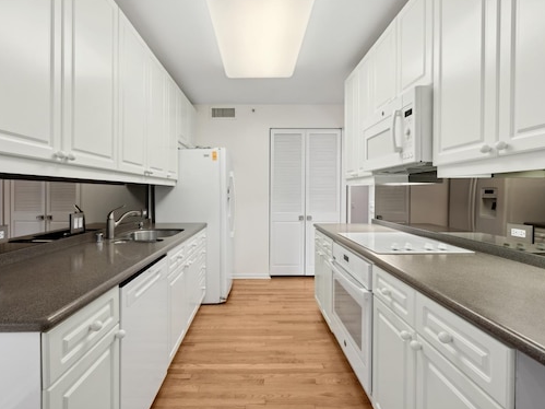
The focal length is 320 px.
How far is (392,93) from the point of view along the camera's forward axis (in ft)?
7.42

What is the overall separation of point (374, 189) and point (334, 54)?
1.34 m

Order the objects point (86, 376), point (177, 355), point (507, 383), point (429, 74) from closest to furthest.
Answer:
point (507, 383), point (86, 376), point (429, 74), point (177, 355)

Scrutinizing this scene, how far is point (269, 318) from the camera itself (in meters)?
3.22

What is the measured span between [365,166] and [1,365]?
8.11ft

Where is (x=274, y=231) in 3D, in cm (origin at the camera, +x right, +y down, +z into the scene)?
(3, 39, 471)

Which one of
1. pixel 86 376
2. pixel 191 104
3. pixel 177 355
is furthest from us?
pixel 191 104

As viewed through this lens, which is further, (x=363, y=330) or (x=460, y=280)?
(x=363, y=330)

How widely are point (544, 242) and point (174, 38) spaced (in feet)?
9.05

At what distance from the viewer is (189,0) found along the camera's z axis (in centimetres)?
209

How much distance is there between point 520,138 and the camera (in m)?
1.20

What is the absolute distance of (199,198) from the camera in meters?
3.63

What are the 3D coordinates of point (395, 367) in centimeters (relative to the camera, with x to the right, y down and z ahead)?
(55, 73, 147)

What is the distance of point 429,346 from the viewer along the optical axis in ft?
3.93

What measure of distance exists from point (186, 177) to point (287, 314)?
184 cm

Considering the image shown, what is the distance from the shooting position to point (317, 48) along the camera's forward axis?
111 inches

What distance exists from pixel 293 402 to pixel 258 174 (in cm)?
317

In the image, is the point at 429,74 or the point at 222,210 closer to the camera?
the point at 429,74

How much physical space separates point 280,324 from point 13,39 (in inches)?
110

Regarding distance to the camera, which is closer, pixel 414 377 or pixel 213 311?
pixel 414 377

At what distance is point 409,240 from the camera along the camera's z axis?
7.40 ft

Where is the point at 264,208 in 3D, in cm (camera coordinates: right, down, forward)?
(-12, 5, 467)

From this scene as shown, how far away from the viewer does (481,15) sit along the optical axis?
139 centimetres
